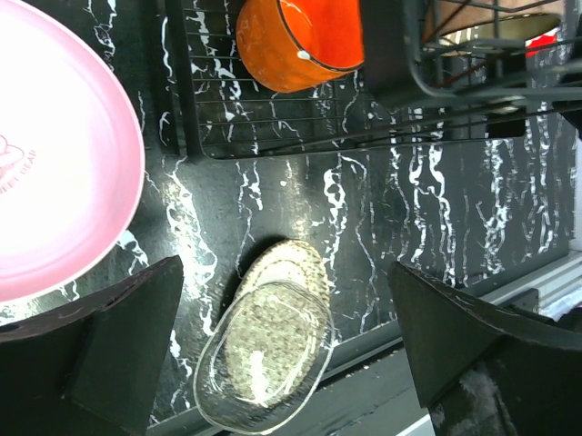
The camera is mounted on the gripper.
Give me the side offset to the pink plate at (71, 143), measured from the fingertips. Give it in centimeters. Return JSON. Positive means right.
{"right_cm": -16.1}
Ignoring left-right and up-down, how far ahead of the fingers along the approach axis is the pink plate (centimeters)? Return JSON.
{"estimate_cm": 12.8}
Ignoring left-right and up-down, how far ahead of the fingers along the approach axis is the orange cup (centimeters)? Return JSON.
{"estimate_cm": 15.3}
